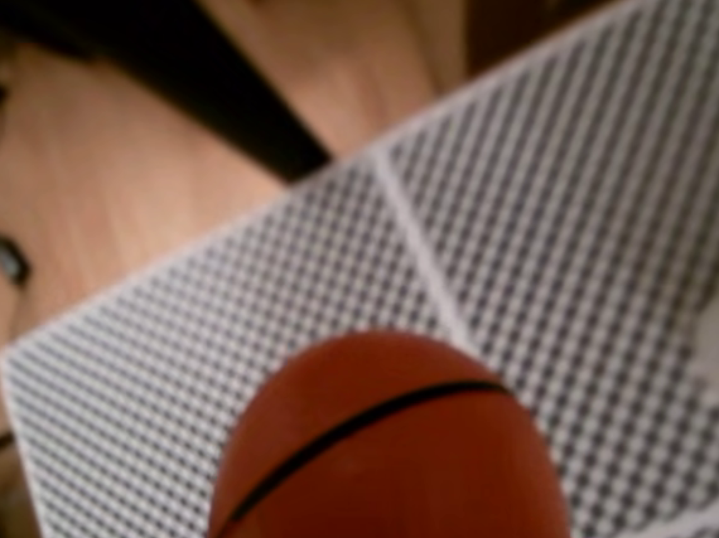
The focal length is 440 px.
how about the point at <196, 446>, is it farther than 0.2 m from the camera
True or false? True
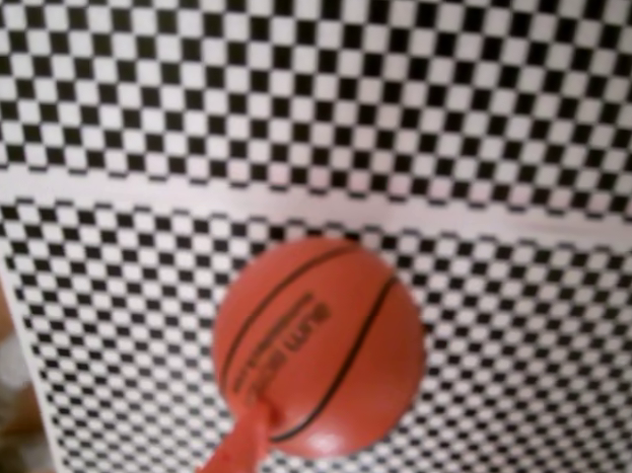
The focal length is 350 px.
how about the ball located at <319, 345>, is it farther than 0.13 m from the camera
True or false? False
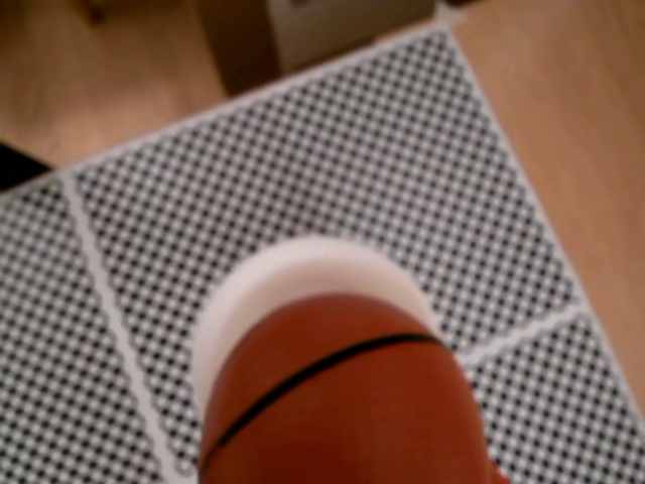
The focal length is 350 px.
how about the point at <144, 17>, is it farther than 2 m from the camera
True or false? False
